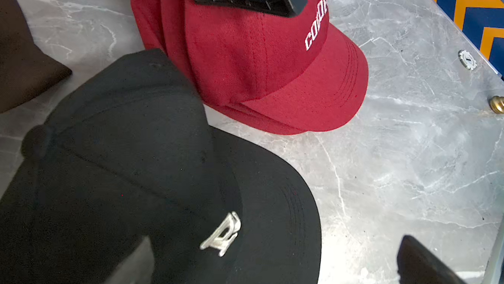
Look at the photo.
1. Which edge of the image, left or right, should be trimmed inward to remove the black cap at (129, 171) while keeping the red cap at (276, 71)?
left
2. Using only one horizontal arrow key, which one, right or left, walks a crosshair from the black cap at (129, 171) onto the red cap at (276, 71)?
right
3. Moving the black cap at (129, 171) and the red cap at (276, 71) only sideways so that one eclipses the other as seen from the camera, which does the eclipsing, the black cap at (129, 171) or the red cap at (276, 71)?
the black cap
